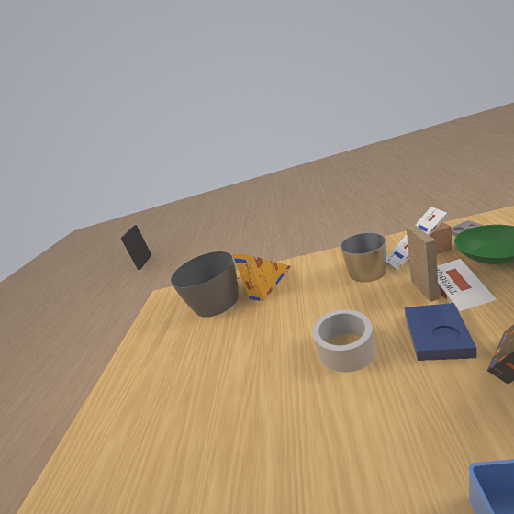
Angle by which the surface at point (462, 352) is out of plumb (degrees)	2°
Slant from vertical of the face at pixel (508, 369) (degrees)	0°
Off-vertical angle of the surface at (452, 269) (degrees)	69°
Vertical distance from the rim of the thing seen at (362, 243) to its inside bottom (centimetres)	7 cm
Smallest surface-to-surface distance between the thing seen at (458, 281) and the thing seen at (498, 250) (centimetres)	2 cm
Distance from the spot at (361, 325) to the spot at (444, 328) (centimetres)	13 cm
